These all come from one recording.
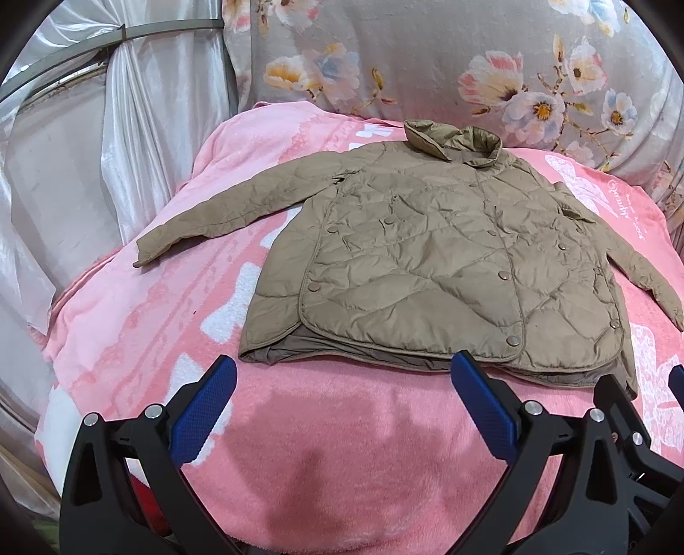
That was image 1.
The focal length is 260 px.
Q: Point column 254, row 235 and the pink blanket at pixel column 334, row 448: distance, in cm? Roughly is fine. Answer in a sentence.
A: The direct distance between point column 254, row 235 and the pink blanket at pixel column 334, row 448 works out to 28 centimeters.
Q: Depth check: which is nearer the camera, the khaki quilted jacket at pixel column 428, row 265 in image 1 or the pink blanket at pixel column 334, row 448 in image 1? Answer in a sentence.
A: Checking the khaki quilted jacket at pixel column 428, row 265 in image 1 against the pink blanket at pixel column 334, row 448 in image 1, the one with less depth is the pink blanket.
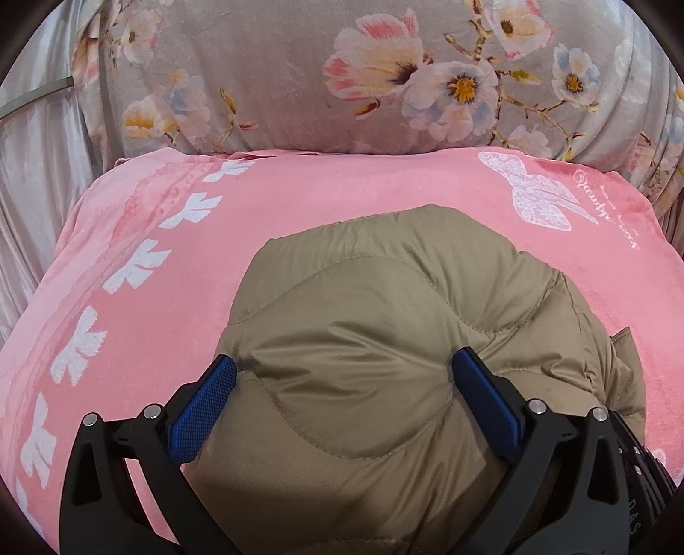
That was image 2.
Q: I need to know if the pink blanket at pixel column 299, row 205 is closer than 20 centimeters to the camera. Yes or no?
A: no
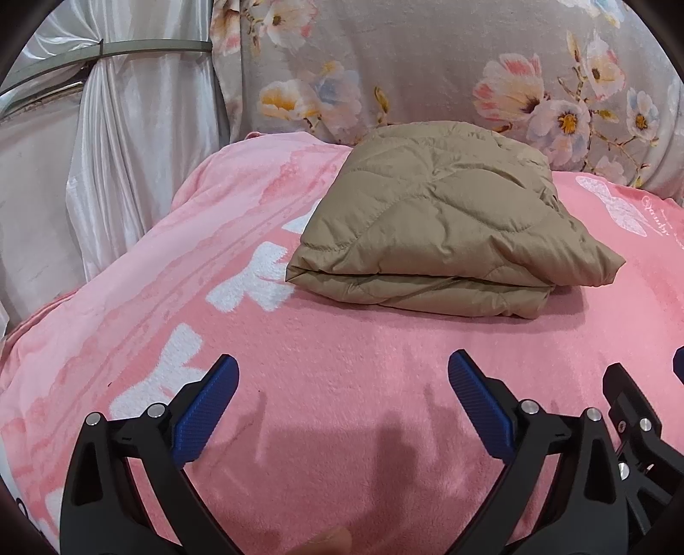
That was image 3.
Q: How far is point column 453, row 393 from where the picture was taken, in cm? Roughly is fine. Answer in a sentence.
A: The camera depth at point column 453, row 393 is 14 centimeters.
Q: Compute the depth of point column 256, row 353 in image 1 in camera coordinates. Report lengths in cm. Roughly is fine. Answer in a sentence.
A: Measured from the camera, point column 256, row 353 in image 1 is 23 centimeters away.
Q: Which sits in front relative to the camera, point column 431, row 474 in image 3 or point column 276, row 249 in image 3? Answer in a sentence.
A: The nearer to the camera, of point column 431, row 474 in image 3 and point column 276, row 249 in image 3, is point column 431, row 474 in image 3.
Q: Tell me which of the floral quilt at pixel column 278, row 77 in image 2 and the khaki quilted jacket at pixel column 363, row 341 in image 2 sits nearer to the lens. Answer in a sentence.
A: Of the khaki quilted jacket at pixel column 363, row 341 in image 2 and the floral quilt at pixel column 278, row 77 in image 2, the one nearer the lens is the khaki quilted jacket.
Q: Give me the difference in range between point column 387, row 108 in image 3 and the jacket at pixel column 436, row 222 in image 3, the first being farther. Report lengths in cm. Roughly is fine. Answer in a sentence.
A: The range offset of point column 387, row 108 in image 3 beyond the jacket at pixel column 436, row 222 in image 3 is 36 centimeters.
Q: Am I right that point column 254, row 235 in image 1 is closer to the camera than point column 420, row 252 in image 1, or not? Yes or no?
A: no
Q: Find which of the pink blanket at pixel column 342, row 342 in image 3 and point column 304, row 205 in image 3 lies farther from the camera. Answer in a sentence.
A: Of the pink blanket at pixel column 342, row 342 in image 3 and point column 304, row 205 in image 3, the one sitting further away is point column 304, row 205 in image 3.
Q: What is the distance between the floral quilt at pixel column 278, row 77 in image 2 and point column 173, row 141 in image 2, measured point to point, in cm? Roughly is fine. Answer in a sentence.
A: The Euclidean distance from the floral quilt at pixel column 278, row 77 in image 2 to point column 173, row 141 in image 2 measures 34 centimeters.
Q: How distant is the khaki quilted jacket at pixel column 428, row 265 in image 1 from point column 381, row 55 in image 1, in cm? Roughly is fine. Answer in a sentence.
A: The khaki quilted jacket at pixel column 428, row 265 in image 1 lies at a distance from point column 381, row 55 in image 1 of about 59 centimeters.
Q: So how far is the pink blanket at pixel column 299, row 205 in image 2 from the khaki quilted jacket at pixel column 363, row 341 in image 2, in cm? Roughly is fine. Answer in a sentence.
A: The segment joining the pink blanket at pixel column 299, row 205 in image 2 and the khaki quilted jacket at pixel column 363, row 341 in image 2 has a length of 29 centimeters.
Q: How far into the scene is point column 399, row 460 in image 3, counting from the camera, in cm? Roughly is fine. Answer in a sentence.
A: In camera coordinates, point column 399, row 460 in image 3 has a depth of 11 centimeters.
